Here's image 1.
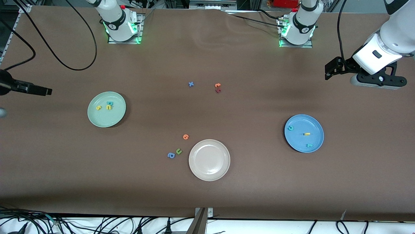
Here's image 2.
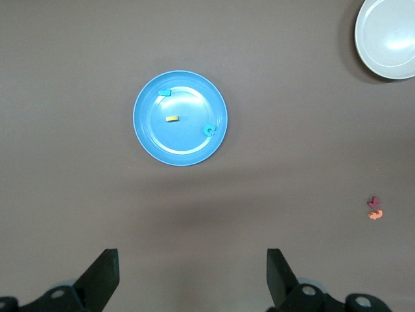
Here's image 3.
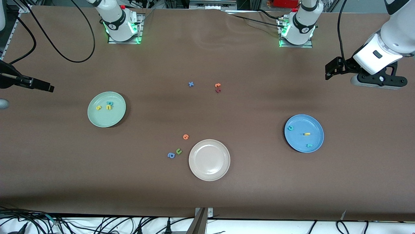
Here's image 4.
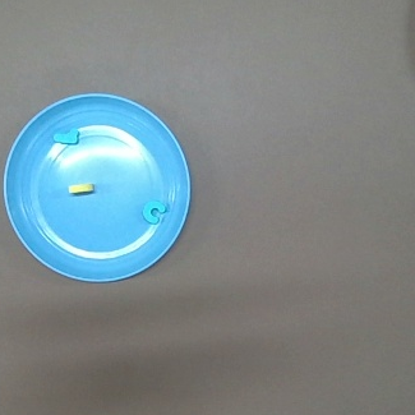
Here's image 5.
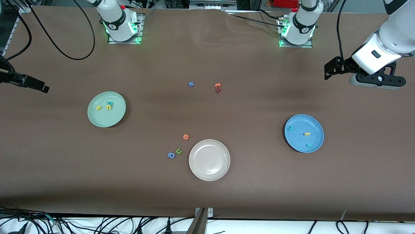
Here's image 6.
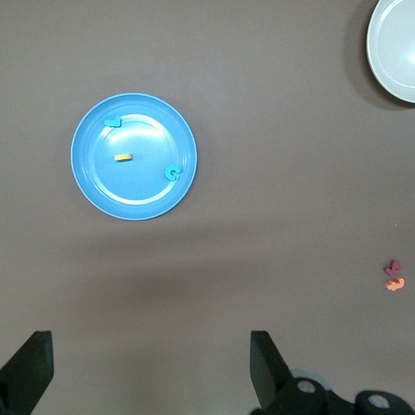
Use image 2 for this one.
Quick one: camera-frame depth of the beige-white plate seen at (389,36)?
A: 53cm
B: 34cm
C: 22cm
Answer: A
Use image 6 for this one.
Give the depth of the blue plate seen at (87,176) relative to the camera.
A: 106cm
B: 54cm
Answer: B
